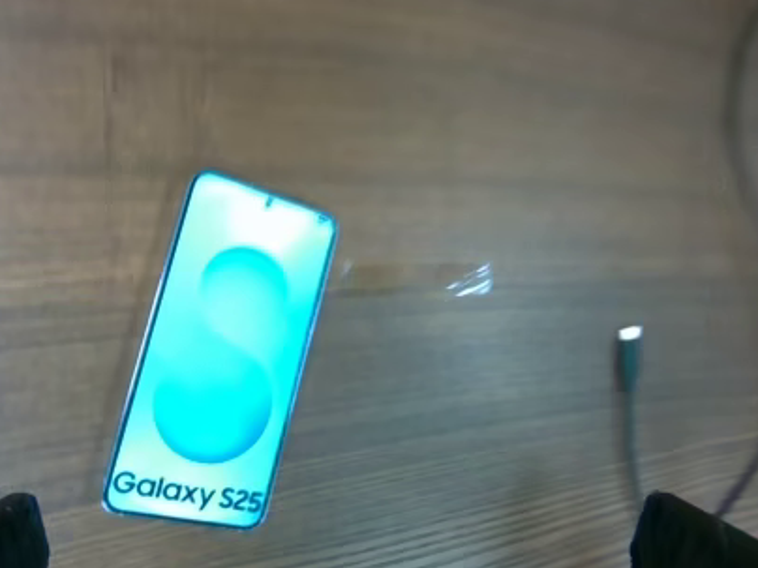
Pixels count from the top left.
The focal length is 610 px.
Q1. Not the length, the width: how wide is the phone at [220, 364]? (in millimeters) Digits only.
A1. 69

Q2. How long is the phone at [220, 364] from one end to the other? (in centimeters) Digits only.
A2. 14.5

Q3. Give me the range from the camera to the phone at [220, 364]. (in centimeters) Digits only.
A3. 26.1

